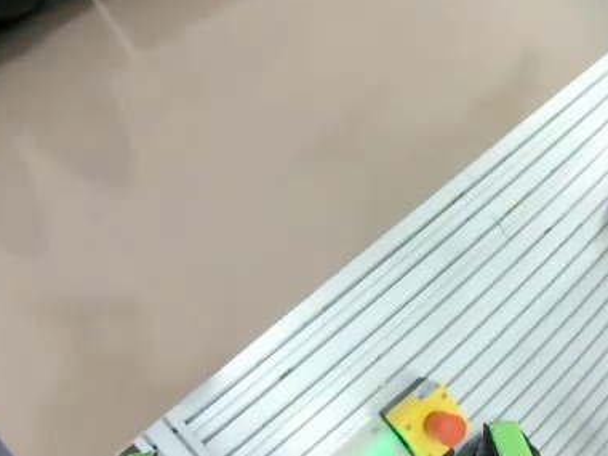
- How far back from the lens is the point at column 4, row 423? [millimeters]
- About 441 mm from the camera.
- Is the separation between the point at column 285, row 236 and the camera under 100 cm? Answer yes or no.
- Yes.
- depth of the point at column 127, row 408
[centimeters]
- Somewhere near 47.4 cm.
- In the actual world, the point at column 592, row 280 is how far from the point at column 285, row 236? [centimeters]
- I get 52.2 cm.
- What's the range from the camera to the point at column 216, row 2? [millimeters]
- Roughly 530 mm.
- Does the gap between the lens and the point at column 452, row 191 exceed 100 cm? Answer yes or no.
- No.
